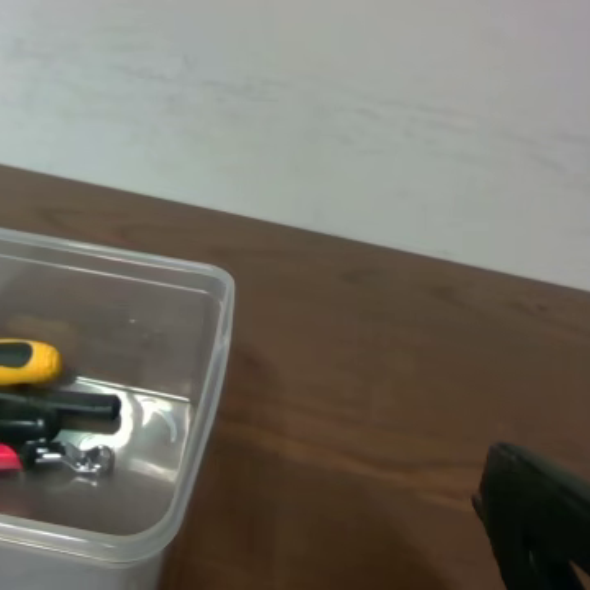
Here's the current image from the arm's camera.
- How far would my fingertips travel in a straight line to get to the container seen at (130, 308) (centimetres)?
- About 24.3 cm straight-line.
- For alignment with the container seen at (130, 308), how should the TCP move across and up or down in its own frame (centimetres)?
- Go 5.8 cm to the left and 7.5 cm down.
